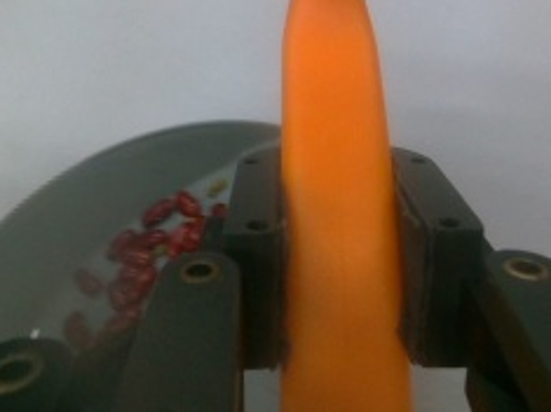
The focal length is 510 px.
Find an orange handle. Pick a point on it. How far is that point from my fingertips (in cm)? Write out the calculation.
Where the fingertips would meet: pixel (325, 187), depth ≈ 11.2 cm
Orange handle: pixel (345, 368), depth ≈ 7.9 cm
Forward = object depth - fingertip depth = 7.9 - 11.2 = -3.3 cm
Right of the fingertips ≈ 0.1 cm
Down from the fingertips ≈ 2.6 cm
Total distance = sqrt(forward^2 + right^2 + down^2) = sqrt((-3.3)^2 + 0.1^2 + 2.6^2) = 4.2 cm
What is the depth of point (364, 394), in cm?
7.7
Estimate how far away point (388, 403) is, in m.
0.08
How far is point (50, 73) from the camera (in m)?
0.32
